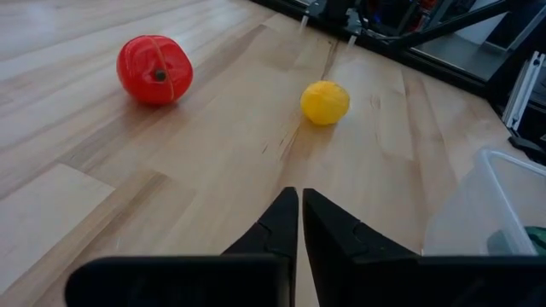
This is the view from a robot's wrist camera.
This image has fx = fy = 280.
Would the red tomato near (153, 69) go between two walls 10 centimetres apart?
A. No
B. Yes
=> B. Yes
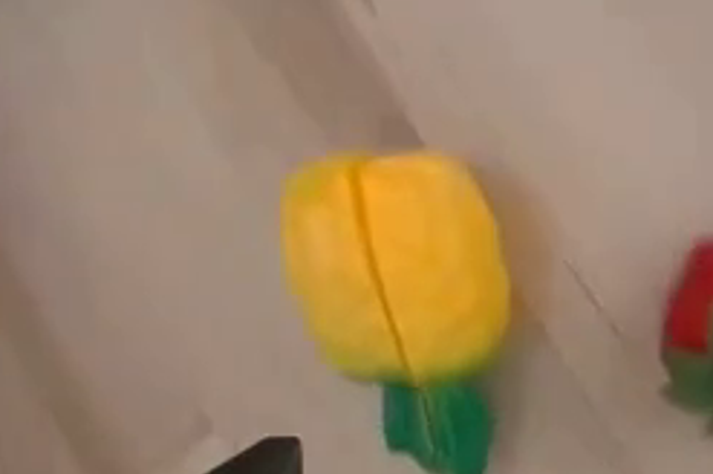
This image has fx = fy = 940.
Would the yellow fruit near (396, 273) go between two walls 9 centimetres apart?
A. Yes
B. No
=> A. Yes
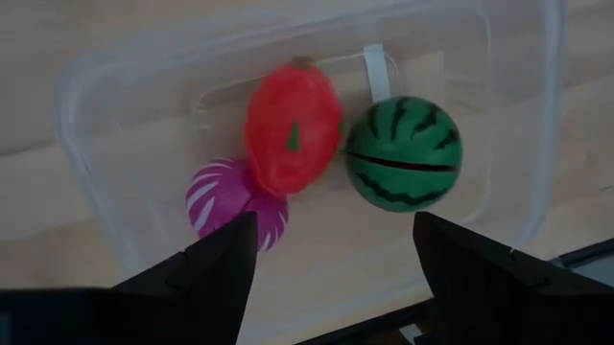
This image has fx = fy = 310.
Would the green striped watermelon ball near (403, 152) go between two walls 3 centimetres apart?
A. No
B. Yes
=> A. No
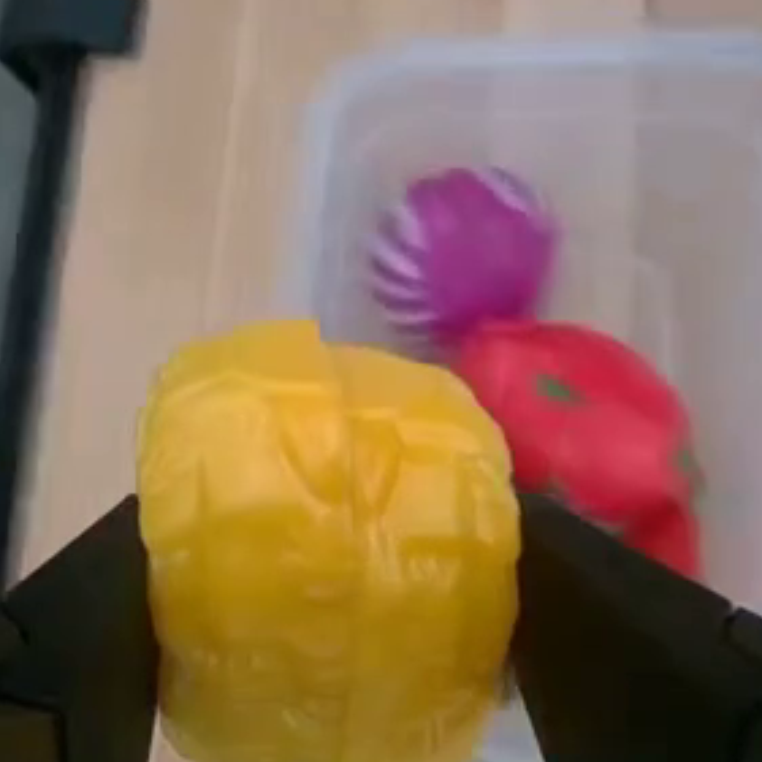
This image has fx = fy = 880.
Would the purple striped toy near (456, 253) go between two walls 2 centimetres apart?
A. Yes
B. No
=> B. No
